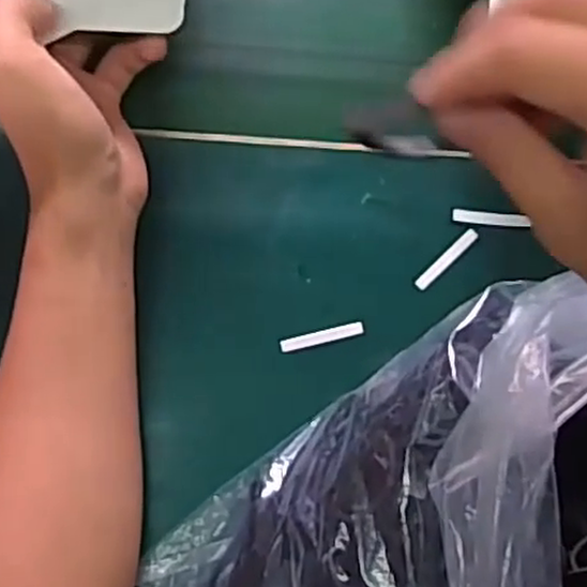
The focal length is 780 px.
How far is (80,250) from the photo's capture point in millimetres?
355

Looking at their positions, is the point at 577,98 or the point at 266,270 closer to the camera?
the point at 577,98

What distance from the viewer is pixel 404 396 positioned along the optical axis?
0.350m

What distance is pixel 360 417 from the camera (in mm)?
365

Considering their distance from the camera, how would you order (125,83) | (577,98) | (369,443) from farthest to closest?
1. (125,83)
2. (369,443)
3. (577,98)

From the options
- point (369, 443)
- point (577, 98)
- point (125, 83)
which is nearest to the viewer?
point (577, 98)

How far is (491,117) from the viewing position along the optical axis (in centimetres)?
23.6

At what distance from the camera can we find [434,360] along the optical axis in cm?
35.1

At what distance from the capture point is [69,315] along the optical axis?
349mm

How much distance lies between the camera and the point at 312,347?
1.390ft

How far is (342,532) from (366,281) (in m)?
0.147

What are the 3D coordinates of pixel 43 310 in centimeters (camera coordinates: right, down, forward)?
(-11.0, 0.9, 34.9)

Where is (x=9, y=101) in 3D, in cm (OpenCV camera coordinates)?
(-11.9, -7.9, 34.3)

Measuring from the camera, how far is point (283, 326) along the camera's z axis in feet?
1.387

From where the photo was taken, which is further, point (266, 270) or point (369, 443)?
point (266, 270)

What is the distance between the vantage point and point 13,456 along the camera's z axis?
0.337m

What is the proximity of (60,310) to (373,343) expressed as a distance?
0.549ft

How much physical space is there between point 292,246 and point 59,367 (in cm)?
14.6

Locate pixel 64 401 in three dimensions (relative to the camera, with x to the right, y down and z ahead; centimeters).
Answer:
(-10.1, 4.9, 34.5)

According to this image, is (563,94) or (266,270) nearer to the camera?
(563,94)

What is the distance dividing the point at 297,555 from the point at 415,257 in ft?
0.584

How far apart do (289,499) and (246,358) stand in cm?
8.5

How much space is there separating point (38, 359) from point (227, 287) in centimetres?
11.4
